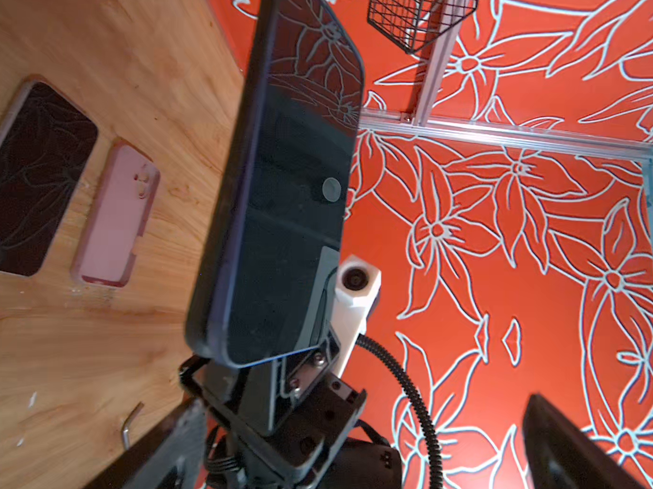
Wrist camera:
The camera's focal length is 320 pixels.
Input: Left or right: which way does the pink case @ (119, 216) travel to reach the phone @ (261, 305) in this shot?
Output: Right
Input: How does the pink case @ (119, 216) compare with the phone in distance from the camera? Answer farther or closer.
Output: Farther
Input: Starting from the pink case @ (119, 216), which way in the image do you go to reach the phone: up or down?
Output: Down
